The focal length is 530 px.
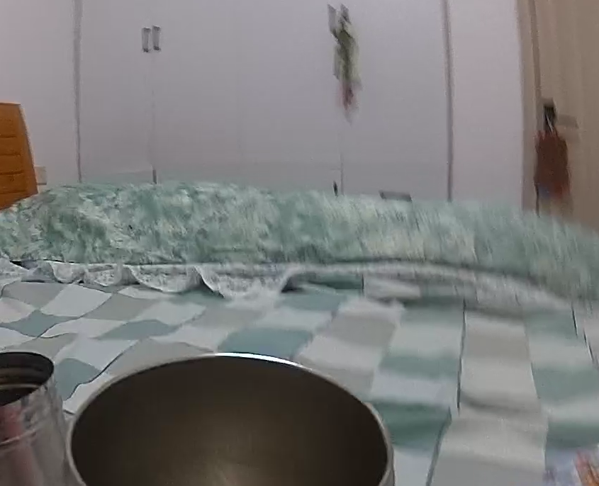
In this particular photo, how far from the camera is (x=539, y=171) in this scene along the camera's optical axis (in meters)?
1.961

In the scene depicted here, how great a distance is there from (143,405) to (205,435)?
0.066 feet

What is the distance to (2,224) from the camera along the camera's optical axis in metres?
1.252

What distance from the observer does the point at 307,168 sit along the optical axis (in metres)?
2.207

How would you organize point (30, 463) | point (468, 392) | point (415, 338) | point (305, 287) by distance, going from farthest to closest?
point (305, 287), point (415, 338), point (468, 392), point (30, 463)

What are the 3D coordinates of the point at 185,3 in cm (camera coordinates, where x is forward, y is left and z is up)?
(225.3, 47.8, 114.4)

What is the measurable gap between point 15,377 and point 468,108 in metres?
2.097

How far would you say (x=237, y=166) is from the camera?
2279mm

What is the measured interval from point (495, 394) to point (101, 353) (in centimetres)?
47.0

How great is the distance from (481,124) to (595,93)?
20.96 inches

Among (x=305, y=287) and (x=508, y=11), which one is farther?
(x=508, y=11)

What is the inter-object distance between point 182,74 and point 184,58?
76 millimetres

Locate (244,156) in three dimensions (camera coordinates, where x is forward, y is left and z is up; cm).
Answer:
(226.8, 23.0, 37.7)

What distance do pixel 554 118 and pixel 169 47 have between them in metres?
1.682

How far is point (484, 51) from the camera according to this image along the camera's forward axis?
6.503ft

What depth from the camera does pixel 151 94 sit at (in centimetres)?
234.4

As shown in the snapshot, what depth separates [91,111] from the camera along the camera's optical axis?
2432mm

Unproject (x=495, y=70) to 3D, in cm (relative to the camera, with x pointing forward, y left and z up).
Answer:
(198.1, -80.3, 73.6)

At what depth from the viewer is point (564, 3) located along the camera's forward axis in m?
1.866

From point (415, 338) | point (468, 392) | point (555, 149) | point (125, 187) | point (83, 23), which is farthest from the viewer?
point (83, 23)

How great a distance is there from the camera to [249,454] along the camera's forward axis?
0.449 feet

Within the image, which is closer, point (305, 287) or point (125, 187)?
point (305, 287)

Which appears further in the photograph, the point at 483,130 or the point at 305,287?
the point at 483,130
